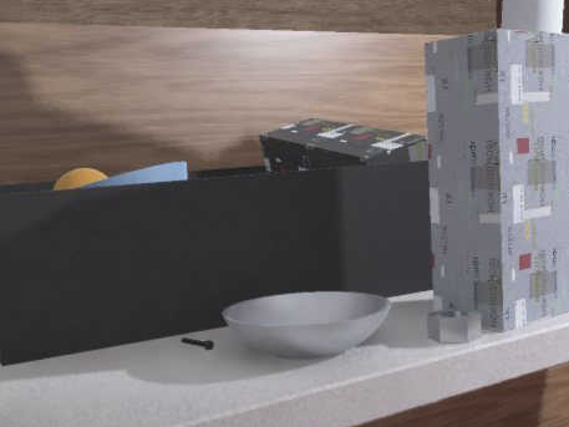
Q: Camera-to-nut at (453, 326) range (millimeters)?
A: 526
Q: Estimate the camera's range to the spot at pixel (151, 168). Give it in millimeters.
A: 719
Q: Work out how far the spot at pixel (194, 314) is from the camera's viewpoint. Give it in millimeters.
A: 612
Q: How much distance separates the camera from the spot at pixel (555, 188) (millimeters)?
A: 582
